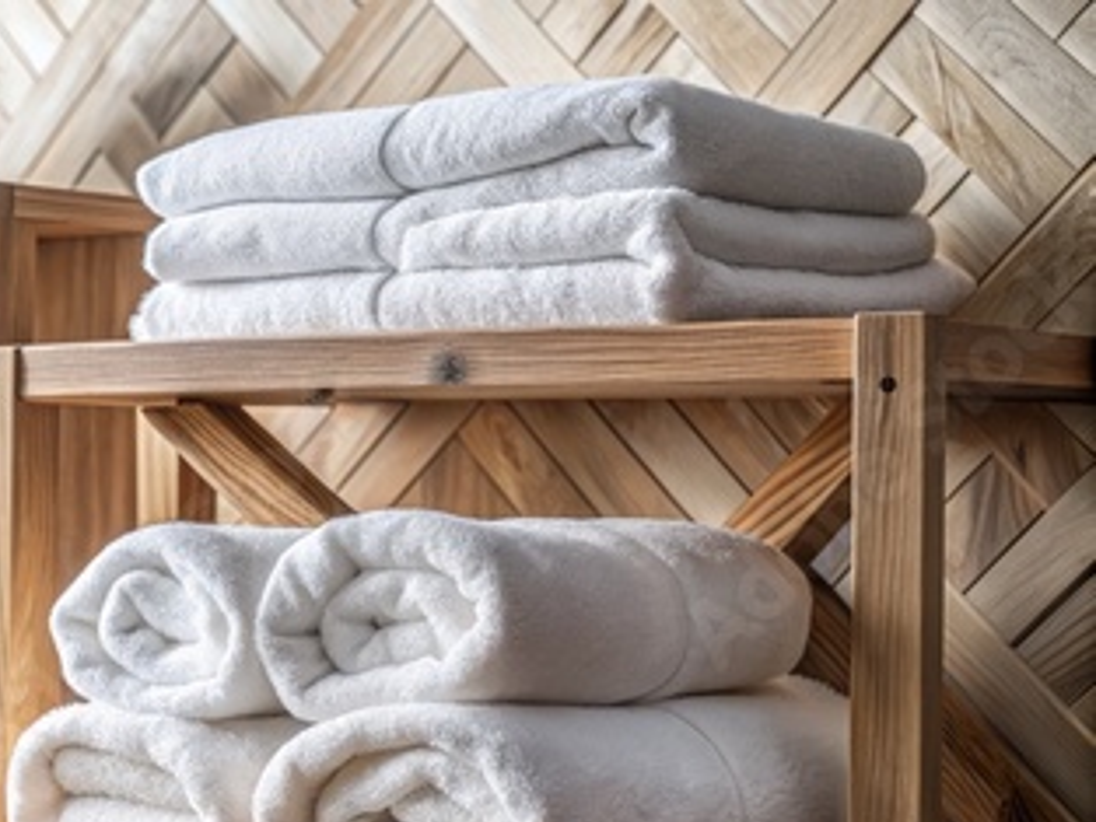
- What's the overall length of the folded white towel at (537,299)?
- 0.36 m.
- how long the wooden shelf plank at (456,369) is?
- 0.34 m.
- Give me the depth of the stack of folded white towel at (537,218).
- 1.67 m.
